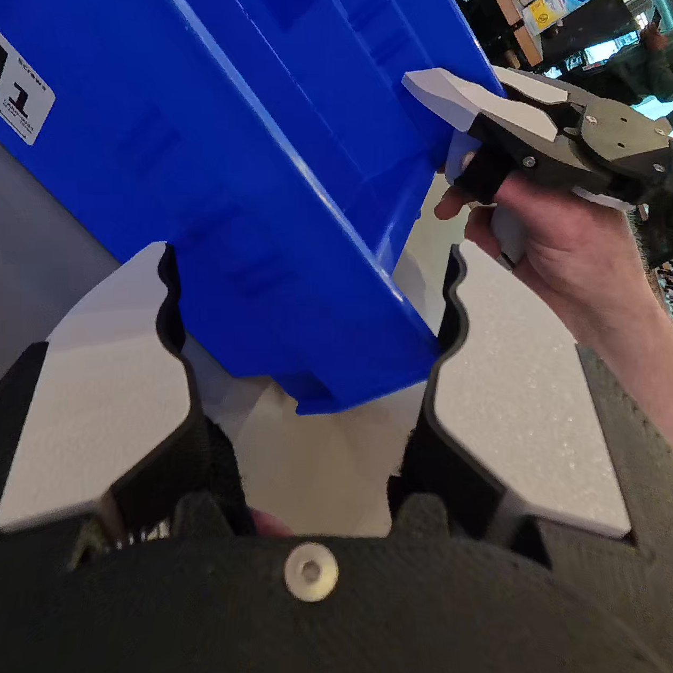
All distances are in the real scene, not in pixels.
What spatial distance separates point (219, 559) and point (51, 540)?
2.3 cm

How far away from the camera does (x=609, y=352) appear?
0.892 feet

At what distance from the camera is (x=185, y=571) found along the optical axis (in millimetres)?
52

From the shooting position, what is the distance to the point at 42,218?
0.139m

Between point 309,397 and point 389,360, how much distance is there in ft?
0.162

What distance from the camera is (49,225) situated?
140 millimetres

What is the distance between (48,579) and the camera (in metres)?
0.054

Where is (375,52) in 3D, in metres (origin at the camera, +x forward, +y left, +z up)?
(0.239, -0.023, 0.173)

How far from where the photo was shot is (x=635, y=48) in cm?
208.9

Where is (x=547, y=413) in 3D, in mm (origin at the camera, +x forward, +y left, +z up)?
(77, -35, -12)

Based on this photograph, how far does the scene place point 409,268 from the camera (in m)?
0.320

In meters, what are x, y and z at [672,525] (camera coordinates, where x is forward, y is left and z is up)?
(0.064, -0.044, -0.024)

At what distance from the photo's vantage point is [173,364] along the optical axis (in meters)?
0.081

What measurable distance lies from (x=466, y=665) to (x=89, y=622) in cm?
3.9

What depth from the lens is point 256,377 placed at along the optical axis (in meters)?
0.195

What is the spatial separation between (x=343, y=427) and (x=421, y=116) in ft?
0.630
